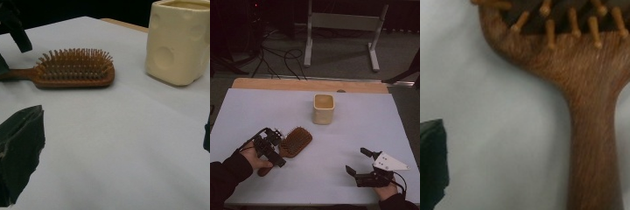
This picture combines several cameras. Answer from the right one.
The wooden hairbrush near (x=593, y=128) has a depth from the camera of 9.8 cm.
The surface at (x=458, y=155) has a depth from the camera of 12.5 cm.
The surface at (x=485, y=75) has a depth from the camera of 12.4 cm.
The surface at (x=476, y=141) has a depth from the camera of 12.5 cm.
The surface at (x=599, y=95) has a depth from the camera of 9.9 cm.
